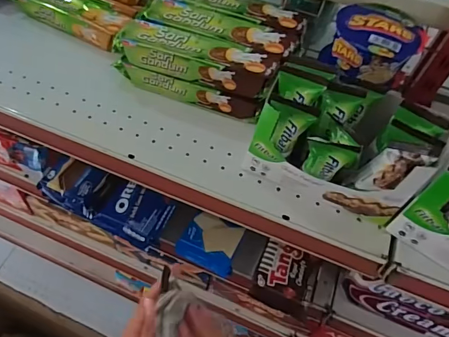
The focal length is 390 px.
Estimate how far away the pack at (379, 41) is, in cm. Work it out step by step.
Opposite edges: (335, 16), (419, 53)
Physical size ~ 12.0 cm
Apparent size = sqrt((419 - 335)**2 + (53 - 16)**2) = 92 px
Distance = focal length * physical size / apparent size = 390 * 12.0 / 92 = 50.9 cm
